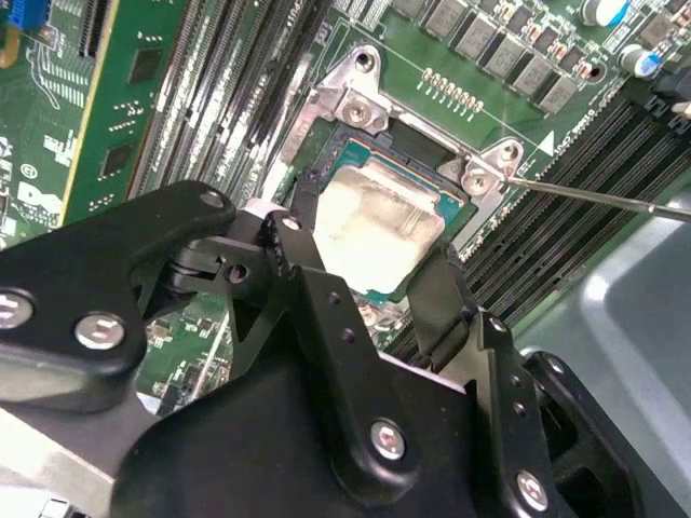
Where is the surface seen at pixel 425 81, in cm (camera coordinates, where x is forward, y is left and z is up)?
(12.8, -2.5, 5.3)

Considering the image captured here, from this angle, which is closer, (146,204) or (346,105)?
(146,204)

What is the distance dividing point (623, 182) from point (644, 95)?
0.031m

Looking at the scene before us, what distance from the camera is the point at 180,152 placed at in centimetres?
14.0

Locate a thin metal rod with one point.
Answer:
[605, 196]

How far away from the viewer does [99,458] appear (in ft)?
0.178

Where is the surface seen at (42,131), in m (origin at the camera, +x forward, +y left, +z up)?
(0.138, 0.098, 0.041)

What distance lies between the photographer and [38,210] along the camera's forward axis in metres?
0.155

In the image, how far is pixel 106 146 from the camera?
116 mm

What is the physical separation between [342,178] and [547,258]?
0.285 ft

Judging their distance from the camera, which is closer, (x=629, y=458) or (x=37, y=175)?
(x=629, y=458)

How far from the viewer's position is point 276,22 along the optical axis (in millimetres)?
119

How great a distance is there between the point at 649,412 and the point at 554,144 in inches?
3.53

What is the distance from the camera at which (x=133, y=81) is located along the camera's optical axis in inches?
4.31

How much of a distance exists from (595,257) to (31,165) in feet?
0.681

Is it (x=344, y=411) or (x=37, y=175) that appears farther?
(x=37, y=175)

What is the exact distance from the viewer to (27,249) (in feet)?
0.215

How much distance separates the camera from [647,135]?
0.441 feet
